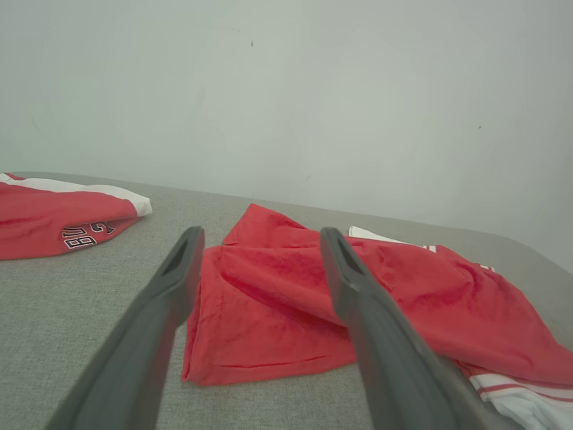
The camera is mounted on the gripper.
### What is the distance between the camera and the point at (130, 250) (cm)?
about 28.7 cm

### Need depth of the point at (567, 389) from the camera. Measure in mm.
about 262 mm

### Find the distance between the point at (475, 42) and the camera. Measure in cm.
about 67.1 cm

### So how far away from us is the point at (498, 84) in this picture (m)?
about 0.724 m

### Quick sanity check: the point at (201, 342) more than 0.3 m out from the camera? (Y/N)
N

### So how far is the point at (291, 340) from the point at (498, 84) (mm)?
about 803 mm

